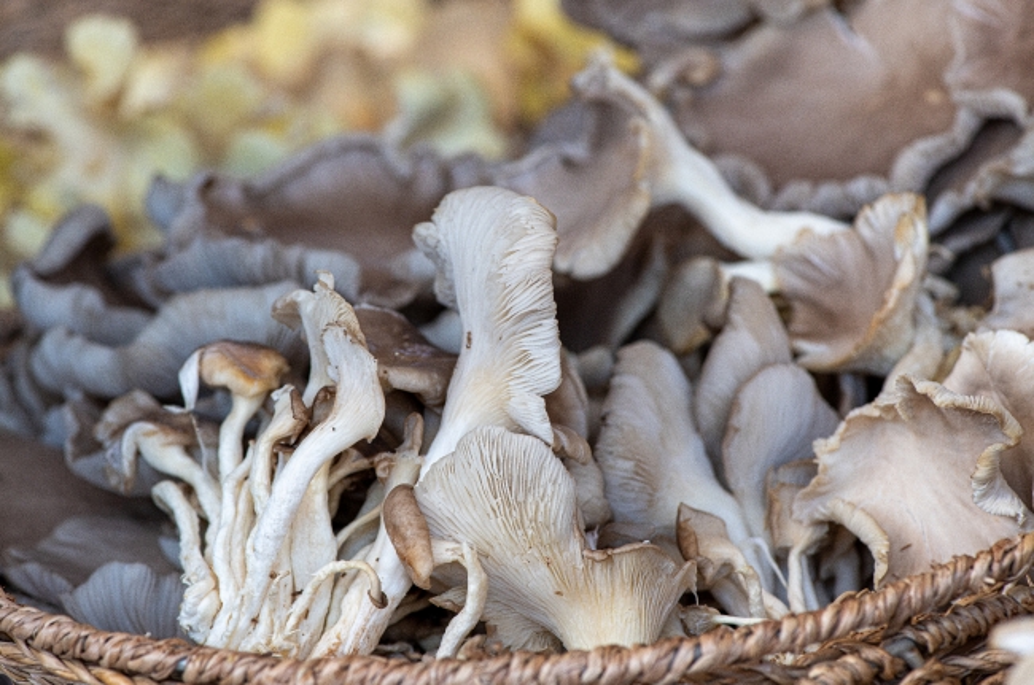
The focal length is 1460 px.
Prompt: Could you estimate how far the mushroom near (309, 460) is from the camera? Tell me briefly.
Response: Around 40.4 cm.

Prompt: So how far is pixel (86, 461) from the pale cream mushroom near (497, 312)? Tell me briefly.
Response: ~15.6 cm

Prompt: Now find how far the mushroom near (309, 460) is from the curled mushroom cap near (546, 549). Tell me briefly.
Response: 7.2 cm

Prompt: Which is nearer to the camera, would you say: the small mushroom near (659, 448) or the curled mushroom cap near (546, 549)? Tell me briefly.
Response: Should be the curled mushroom cap.

